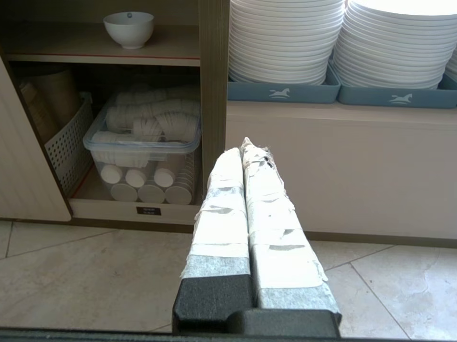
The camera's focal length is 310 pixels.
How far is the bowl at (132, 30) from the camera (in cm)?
69.3
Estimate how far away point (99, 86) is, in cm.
111.9
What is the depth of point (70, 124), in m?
0.919
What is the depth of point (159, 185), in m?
0.876
